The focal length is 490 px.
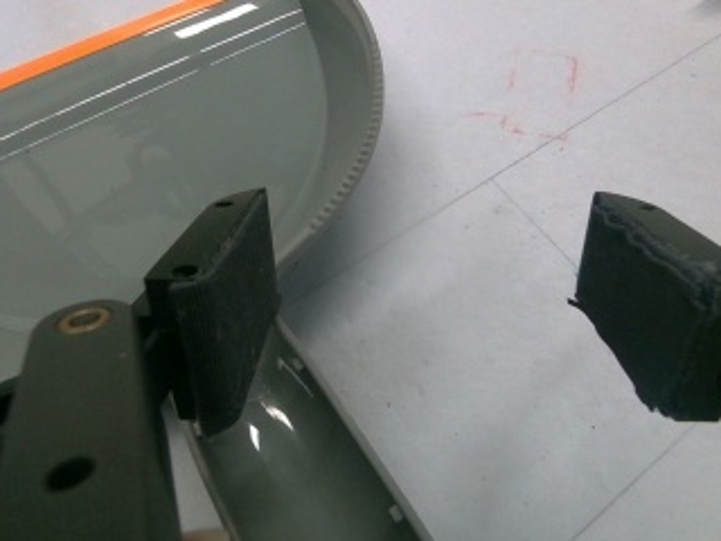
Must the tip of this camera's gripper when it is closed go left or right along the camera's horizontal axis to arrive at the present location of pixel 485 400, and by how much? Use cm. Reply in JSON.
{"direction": "right", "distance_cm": 2.0}

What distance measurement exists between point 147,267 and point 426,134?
0.102m

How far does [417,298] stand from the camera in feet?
0.472

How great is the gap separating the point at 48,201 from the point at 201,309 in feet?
0.417

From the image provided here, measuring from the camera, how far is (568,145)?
166 mm

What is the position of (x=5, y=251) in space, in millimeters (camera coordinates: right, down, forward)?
(-110, -6, 160)

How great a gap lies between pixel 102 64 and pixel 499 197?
157 millimetres

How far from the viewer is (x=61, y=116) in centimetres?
18.4

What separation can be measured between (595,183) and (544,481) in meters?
0.097

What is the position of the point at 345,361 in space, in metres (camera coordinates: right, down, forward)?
(-0.004, 0.025, 0.137)

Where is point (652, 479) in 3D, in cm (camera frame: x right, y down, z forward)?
(7.4, 5.3, 11.7)

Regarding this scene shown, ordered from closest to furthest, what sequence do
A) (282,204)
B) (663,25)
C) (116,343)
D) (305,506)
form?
(116,343)
(305,506)
(282,204)
(663,25)

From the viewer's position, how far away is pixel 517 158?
0.539 feet

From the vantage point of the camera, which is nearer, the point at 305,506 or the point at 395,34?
the point at 305,506

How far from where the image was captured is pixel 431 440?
12.6 cm

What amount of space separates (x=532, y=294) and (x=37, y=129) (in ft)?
0.588

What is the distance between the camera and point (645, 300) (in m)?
0.082

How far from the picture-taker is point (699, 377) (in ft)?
0.240

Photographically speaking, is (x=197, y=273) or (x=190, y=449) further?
(x=190, y=449)

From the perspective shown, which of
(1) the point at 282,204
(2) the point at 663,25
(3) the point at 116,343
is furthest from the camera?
(2) the point at 663,25

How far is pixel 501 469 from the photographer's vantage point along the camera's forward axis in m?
0.121

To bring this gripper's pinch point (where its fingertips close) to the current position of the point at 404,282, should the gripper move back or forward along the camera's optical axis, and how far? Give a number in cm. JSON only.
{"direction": "forward", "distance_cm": 4.0}

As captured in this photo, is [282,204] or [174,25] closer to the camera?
[282,204]

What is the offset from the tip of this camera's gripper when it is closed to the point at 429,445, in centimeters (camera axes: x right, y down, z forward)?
(0.5, 5.0, 1.8)

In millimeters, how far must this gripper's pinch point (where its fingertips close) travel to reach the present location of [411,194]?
57

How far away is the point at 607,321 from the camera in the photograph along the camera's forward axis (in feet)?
0.316
